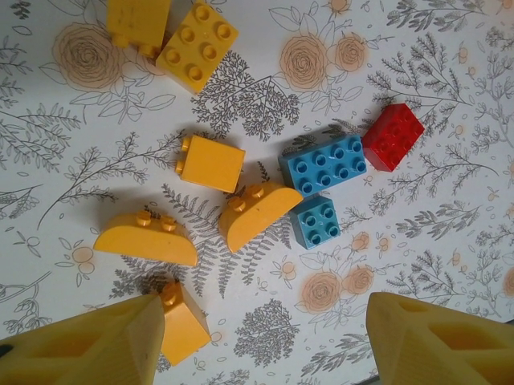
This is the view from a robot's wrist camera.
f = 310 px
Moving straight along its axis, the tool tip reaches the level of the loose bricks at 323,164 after 14.9 cm.
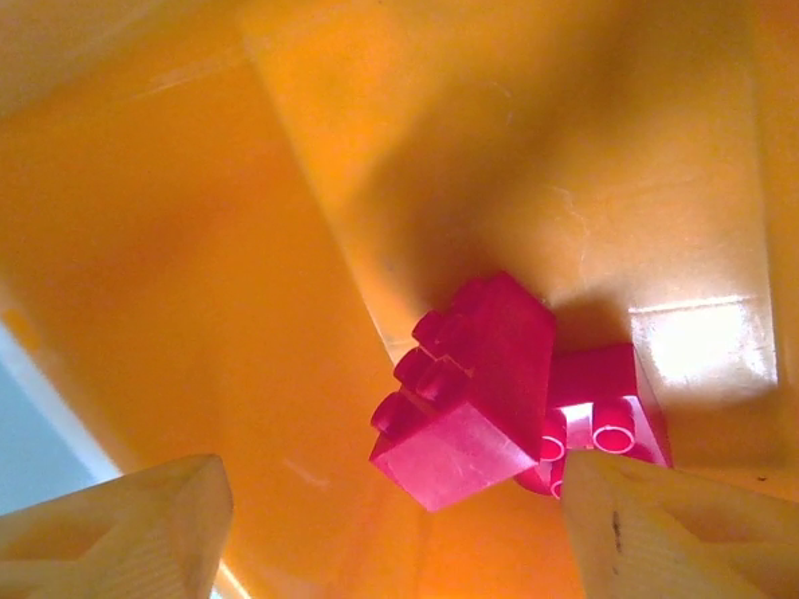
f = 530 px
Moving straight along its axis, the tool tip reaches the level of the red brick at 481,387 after 1.6 cm.
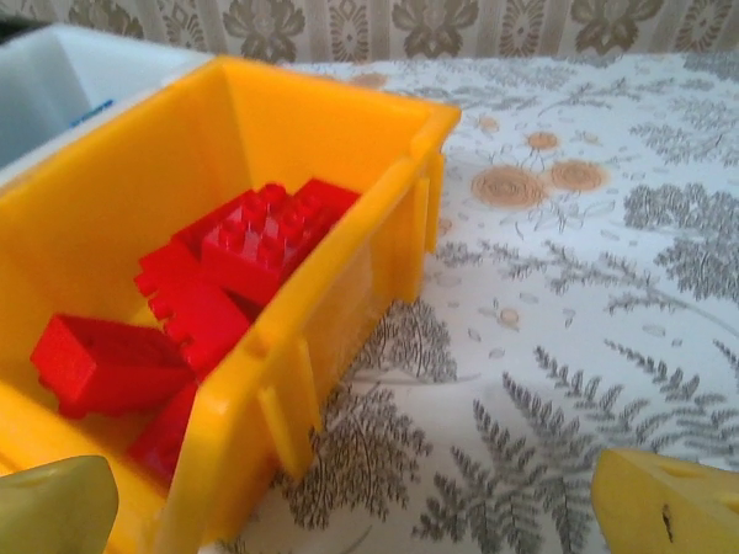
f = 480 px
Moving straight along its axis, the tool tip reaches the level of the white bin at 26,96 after 20.9 cm.
